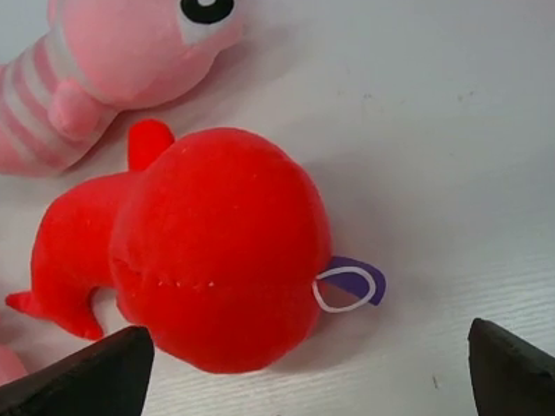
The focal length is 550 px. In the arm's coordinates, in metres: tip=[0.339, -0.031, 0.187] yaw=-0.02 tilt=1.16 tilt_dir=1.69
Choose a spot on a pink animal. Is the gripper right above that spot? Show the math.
Pink animal: pixel (144, 17)
Going straight down, the gripper lands at: (407, 375)
Offset right in the picture ≈ -0.121 m
Offset up in the picture ≈ 0.191 m
Picture right, in the arm's axes = (cos(yaw), sin(yaw)) = (cos(-0.02), sin(-0.02)) = (1.000, -0.020)
Picture up, in the arm's axes = (-sin(yaw), cos(yaw)) = (0.020, 1.000)
Move = offset right × picture right + offset up × picture up = -0.121 × (1.000, -0.020) + 0.191 × (0.020, 1.000) = (-0.117, 0.193) m
New position = tip + move = (0.339, -0.031) + (-0.117, 0.193) = (0.222, 0.162) m
Length of the move = √((-0.117)² + 0.193²) = 0.226 m
Lined up (within 0.02 m)? 0.226 ≥ 0.02, so no
